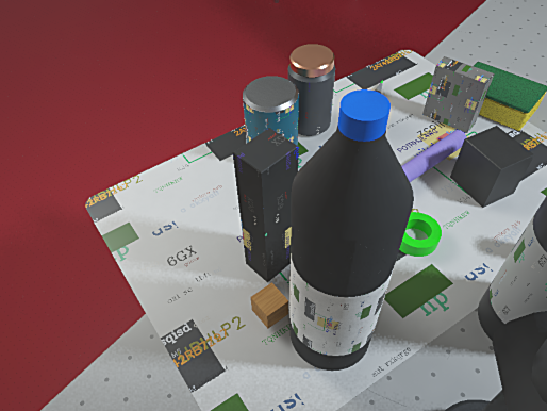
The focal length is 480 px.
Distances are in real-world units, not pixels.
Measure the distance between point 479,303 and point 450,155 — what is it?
0.790ft

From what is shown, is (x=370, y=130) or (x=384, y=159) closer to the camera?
(x=370, y=130)

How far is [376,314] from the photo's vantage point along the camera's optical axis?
442 mm

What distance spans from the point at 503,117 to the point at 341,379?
0.475 metres

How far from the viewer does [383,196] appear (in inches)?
12.64

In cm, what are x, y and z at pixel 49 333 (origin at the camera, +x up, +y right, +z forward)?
(-35.1, -61.3, 128.2)

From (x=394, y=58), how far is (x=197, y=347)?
61.3cm

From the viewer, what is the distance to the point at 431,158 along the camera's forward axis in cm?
67.3

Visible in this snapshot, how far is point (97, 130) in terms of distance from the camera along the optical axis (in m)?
1.824

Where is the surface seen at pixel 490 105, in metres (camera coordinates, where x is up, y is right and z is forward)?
(0.147, 0.321, 0.741)

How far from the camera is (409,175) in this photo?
0.656 meters

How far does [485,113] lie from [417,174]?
182 millimetres

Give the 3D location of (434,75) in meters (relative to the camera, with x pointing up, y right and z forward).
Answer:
(0.186, 0.230, 0.711)

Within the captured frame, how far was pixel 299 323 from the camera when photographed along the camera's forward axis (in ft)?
1.517

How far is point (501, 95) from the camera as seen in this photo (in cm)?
73.2

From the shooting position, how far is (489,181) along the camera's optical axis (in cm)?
61.6

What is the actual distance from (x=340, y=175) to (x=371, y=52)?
1926 millimetres

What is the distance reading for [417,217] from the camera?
2.009 ft

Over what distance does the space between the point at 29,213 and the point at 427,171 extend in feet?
4.422
